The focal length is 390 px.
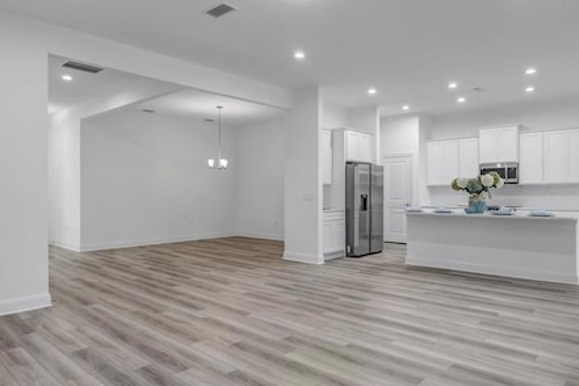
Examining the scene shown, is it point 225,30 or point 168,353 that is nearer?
point 168,353

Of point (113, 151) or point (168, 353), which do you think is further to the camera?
point (113, 151)

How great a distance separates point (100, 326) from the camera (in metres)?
3.73

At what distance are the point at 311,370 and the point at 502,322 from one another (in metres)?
2.06

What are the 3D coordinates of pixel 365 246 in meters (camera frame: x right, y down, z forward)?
(1.53, 1.06, 7.61)

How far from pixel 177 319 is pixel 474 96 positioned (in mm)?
6847

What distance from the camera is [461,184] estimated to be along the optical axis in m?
5.87

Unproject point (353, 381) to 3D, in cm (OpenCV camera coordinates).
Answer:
(43, 124, 253)

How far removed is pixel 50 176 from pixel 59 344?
7.67 m

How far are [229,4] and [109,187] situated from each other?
6.22 meters

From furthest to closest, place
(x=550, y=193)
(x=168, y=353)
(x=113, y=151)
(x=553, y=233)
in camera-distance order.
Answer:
(x=113, y=151), (x=550, y=193), (x=553, y=233), (x=168, y=353)

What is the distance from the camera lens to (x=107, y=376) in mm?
2706

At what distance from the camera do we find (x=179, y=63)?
226 inches

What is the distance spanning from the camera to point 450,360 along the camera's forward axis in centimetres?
279

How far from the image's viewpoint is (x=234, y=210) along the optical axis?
11.5 m

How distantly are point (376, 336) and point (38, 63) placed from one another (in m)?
4.52

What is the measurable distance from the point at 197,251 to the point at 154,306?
163 inches

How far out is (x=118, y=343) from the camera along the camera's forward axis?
330cm

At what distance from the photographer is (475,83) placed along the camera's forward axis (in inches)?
262

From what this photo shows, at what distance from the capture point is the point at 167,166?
392 inches

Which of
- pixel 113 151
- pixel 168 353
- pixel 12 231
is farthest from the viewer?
pixel 113 151

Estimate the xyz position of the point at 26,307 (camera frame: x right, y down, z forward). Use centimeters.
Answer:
(-275, 121, 429)
